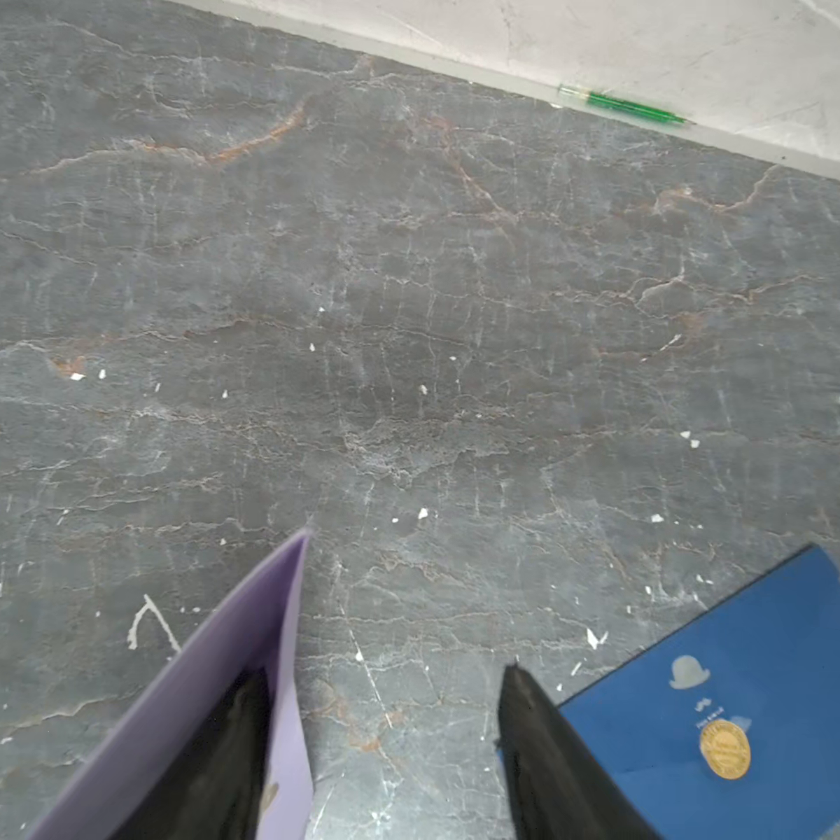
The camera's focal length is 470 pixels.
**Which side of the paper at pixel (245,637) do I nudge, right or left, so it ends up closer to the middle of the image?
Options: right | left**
left

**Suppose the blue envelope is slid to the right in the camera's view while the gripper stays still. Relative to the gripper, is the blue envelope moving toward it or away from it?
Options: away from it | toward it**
away from it

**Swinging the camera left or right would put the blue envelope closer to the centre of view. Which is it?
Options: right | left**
right

